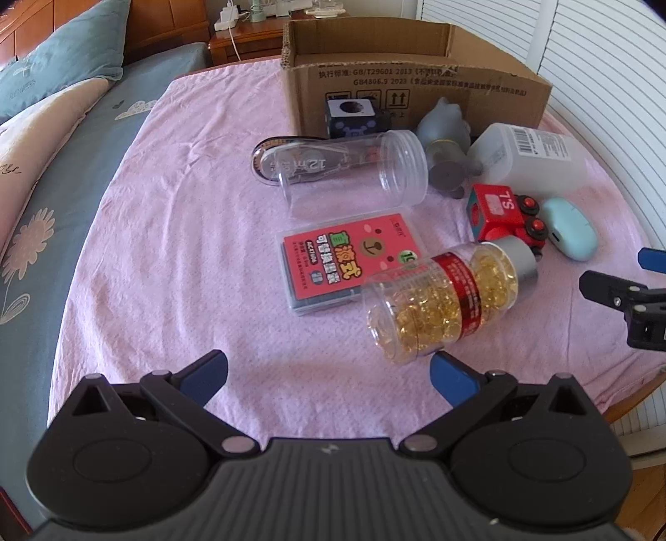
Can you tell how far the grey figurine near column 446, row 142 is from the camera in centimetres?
approximately 19.1 cm
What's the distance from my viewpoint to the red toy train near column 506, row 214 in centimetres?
approximately 17.0 cm
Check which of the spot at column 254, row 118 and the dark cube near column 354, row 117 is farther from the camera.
the spot at column 254, row 118
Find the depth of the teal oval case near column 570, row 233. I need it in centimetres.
approximately 17.5 cm
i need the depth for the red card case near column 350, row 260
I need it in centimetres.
approximately 17.7 cm
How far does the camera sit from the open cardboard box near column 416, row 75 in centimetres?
approximately 19.4 cm
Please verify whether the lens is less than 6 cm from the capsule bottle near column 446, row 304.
no
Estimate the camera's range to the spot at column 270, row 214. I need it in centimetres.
approximately 21.0 cm
